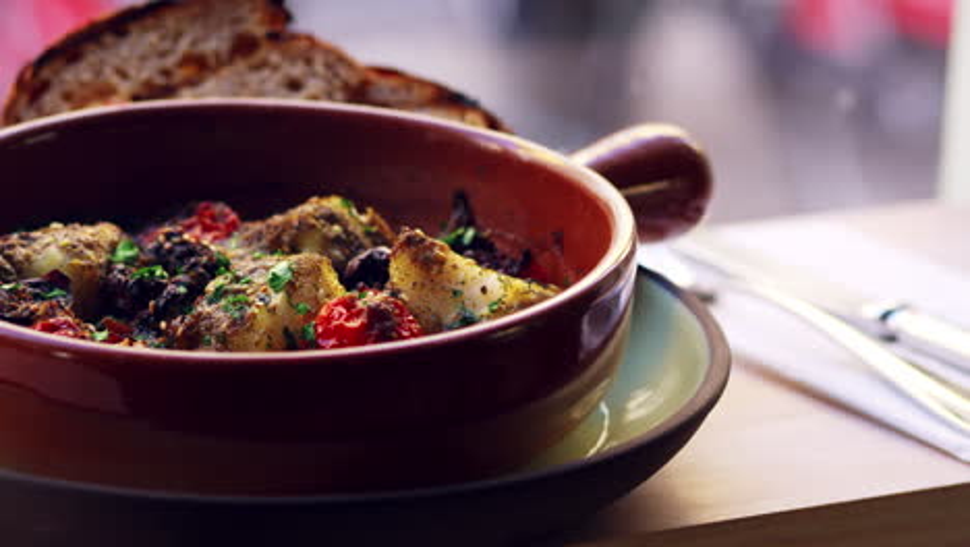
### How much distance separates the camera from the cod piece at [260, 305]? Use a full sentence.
The camera sees the cod piece at [260, 305] at a depth of 19.2 inches.

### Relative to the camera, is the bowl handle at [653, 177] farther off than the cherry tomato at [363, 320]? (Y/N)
Y.

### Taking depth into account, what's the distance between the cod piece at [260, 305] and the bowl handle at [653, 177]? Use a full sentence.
In the real scene, the cod piece at [260, 305] and the bowl handle at [653, 177] are separated by 5.5 inches, point to point.

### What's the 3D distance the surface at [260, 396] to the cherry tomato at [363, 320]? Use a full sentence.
The segment joining the surface at [260, 396] and the cherry tomato at [363, 320] has a length of 1.9 inches.

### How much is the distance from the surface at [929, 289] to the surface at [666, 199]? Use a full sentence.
The surface at [929, 289] and the surface at [666, 199] sit about 4.5 inches from each other.

